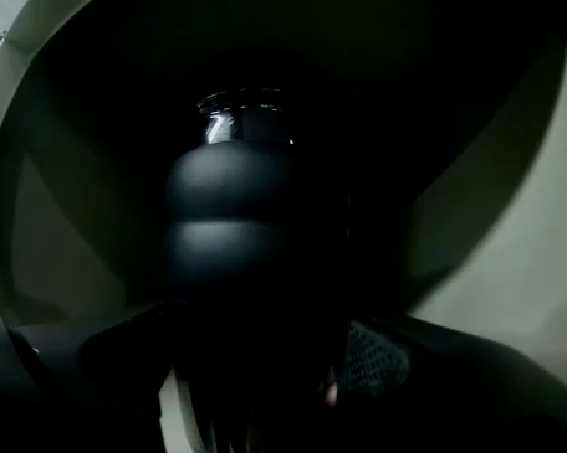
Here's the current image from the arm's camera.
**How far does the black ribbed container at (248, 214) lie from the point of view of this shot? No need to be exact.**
7 cm

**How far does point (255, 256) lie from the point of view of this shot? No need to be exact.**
7 cm

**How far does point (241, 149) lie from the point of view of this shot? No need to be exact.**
7 cm

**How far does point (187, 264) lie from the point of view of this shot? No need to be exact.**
8 cm

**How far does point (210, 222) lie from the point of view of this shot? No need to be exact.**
7 cm

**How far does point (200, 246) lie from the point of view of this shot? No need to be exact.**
7 cm

